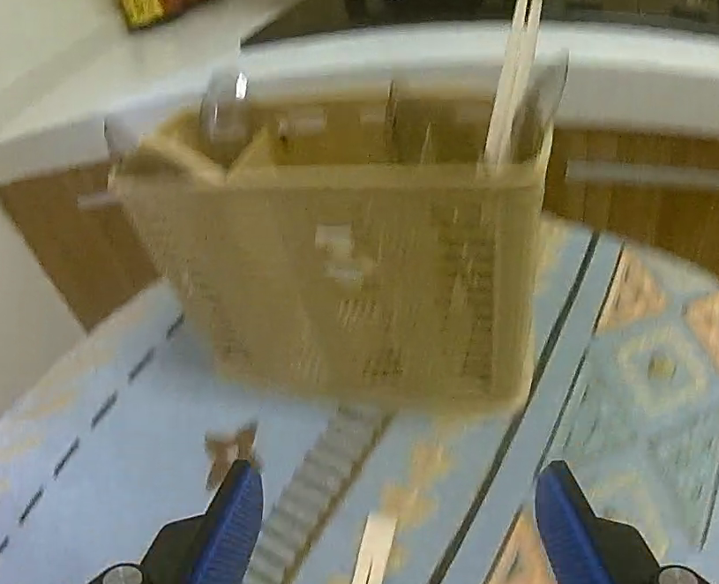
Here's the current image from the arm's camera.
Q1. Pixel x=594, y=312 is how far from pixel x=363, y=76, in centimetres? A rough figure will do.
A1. approx. 23 centimetres

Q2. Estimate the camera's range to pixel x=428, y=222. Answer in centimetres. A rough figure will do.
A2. approx. 19 centimetres

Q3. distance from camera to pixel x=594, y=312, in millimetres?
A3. approx. 306 millimetres

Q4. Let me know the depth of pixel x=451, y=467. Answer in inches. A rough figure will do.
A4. approx. 10 inches

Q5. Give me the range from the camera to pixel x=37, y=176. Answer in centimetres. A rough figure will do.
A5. approx. 52 centimetres

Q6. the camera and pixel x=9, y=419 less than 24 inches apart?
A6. yes

